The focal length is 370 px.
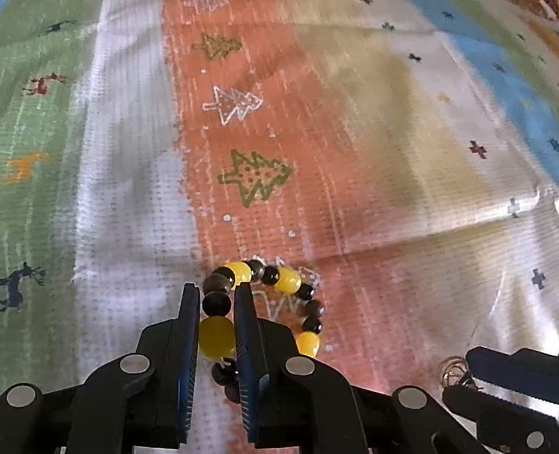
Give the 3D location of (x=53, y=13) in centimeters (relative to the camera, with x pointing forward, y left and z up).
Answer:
(26.4, 21.3, 21.2)

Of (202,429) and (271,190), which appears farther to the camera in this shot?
(271,190)

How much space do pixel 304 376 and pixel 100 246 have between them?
5.51 inches

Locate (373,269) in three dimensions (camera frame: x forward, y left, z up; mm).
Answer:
(202, -53, -24)

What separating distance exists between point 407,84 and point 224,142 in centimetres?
17.7

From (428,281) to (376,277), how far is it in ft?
0.114

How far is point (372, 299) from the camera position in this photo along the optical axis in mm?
193

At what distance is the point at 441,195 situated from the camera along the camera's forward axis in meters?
0.235

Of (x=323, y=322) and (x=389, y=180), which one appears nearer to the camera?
(x=323, y=322)

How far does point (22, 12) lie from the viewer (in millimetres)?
261

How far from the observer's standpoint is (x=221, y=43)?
273mm

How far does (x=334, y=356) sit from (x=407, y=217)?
0.099 metres

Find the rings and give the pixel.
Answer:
(454, 370)

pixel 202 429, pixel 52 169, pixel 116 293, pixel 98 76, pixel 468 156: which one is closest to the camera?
pixel 202 429

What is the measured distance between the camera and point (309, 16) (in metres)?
0.318

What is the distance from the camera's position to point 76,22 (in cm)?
26.0

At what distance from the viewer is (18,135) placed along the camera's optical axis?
0.637ft

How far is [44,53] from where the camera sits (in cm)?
23.6
